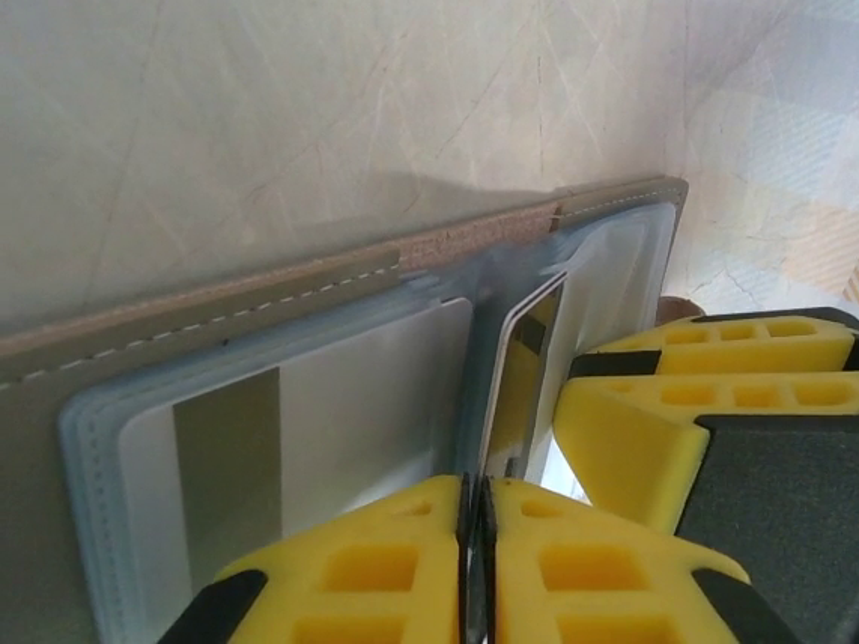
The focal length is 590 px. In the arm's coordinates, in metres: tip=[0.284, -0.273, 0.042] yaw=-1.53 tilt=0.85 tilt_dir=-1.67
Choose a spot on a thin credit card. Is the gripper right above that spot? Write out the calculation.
Thin credit card: pixel (525, 358)
Spot straight below the gripper: (406, 455)
Gap right in the picture ~ 0.028 m
Gap up in the picture ~ 0.006 m
Picture right, in the arm's axes = (cos(yaw), sin(yaw)) = (cos(-1.53), sin(-1.53)) = (0.041, -0.999)
Picture up, in the arm's axes = (-sin(yaw), cos(yaw)) = (0.999, 0.041)
Move = gap right * picture right + gap up * picture up = 0.028 * (0.041, -0.999) + 0.006 * (0.999, 0.041) = (0.007, -0.028) m
Target = tip + move = (0.284, -0.273) + (0.007, -0.028) = (0.291, -0.301) m
Length of the move = sqrt(0.007**2 + (-0.028)**2) = 0.029 m
Lined up (within 0.02 m)? 0.029 >= 0.02, so no
